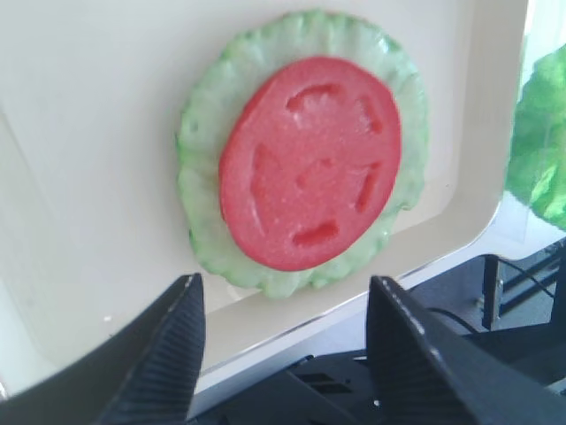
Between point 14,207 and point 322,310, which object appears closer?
point 14,207

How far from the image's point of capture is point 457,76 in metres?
0.230

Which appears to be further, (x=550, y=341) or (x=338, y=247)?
(x=550, y=341)

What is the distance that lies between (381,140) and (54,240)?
0.132 meters

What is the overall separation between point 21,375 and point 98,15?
0.457 ft

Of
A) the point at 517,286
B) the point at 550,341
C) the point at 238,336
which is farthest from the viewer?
the point at 517,286

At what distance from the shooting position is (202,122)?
14.9 centimetres

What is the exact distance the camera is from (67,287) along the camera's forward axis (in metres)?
0.170

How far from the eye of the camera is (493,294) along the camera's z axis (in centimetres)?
152.7

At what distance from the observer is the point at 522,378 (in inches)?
2.79

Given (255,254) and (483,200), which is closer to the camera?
(255,254)

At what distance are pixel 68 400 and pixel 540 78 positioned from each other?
0.909 ft

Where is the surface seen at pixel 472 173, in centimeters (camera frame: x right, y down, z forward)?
(10.9, -1.2, 25.2)

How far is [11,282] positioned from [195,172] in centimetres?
7.8

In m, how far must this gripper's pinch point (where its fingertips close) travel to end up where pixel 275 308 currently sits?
0.094

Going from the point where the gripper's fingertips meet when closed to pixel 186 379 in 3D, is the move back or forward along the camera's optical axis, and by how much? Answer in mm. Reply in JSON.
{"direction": "back", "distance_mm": 20}

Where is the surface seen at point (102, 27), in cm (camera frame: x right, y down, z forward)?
(-5.9, -5.4, 14.3)

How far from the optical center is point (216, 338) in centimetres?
19.7

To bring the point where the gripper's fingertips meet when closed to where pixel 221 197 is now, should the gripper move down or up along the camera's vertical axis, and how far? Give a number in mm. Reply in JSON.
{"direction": "up", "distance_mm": 26}

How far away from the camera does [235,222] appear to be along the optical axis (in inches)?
6.30

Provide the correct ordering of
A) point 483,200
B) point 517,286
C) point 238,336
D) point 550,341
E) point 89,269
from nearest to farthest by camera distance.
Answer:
1. point 89,269
2. point 238,336
3. point 483,200
4. point 550,341
5. point 517,286

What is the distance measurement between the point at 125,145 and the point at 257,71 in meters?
0.056

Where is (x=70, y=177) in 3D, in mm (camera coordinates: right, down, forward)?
(-76, -6, 156)

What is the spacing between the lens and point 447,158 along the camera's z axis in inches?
9.84

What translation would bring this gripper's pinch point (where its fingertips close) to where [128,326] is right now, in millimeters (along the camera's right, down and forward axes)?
(-33, -1, -32)

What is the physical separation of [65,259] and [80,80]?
6.8 centimetres

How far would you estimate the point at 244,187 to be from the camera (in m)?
0.158
